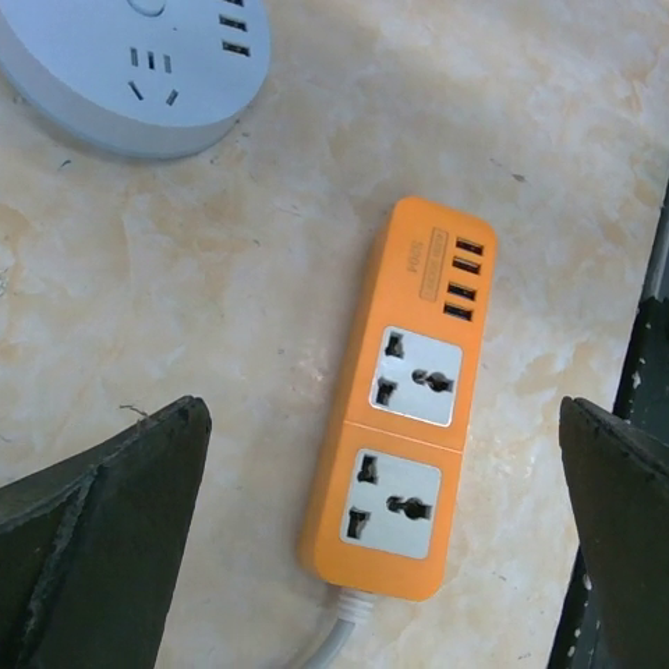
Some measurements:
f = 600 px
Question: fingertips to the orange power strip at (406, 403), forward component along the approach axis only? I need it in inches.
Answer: 1.9 in.

